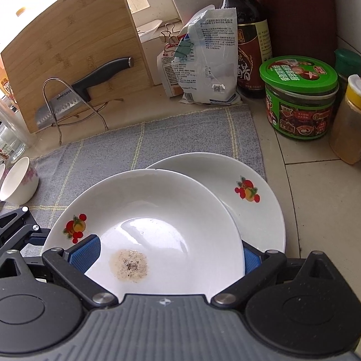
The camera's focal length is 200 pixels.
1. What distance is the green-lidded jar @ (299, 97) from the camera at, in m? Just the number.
0.181
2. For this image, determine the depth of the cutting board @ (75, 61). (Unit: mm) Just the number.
299
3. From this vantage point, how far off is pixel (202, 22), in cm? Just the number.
21.4
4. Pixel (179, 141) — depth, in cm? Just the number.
29.3
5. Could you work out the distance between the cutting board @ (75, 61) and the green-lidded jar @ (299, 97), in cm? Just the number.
36.4
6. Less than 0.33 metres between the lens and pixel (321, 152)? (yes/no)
Yes
